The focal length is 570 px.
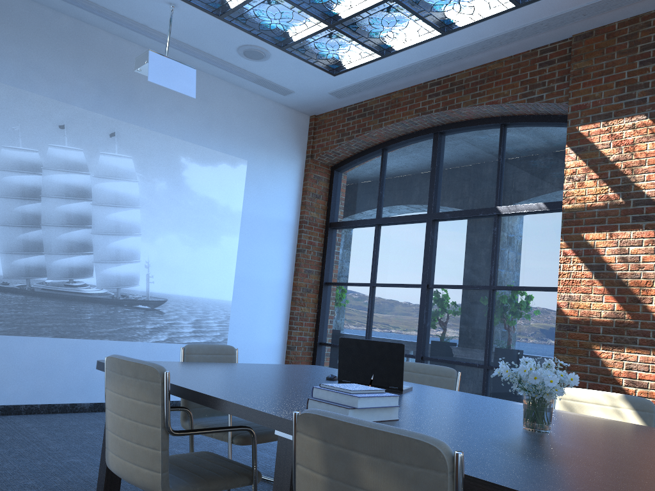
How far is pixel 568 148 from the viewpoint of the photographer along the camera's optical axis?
510 centimetres

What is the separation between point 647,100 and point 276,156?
14.4 feet

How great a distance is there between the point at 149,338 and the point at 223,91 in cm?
312

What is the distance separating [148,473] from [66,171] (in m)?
4.22

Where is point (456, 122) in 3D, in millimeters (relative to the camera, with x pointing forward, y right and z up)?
(6555, 1491, 1686)

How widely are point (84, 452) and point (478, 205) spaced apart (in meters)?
4.55

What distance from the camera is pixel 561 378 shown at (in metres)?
2.23

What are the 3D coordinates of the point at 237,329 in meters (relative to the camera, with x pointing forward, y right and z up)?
(7.12, -1.13, -0.77)

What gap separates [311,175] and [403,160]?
1340 mm

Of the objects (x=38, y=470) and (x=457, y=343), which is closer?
(x=38, y=470)

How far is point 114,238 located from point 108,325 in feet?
3.03

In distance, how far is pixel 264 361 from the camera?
740cm

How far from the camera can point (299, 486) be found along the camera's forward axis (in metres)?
1.65

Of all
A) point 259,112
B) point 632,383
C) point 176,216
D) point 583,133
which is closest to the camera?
point 632,383

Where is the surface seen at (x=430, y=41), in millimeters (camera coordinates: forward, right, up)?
(5578, 1017, 2234)

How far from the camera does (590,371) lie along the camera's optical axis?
470 cm

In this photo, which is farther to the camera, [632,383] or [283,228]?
[283,228]

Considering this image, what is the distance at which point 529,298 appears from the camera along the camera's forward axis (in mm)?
5701

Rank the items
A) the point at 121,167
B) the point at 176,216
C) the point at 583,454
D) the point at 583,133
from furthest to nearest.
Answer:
the point at 176,216 → the point at 121,167 → the point at 583,133 → the point at 583,454

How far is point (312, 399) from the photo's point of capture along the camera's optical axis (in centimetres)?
220

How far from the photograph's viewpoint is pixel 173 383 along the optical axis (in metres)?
2.70

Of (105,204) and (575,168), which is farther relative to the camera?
(105,204)

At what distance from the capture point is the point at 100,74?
19.6ft
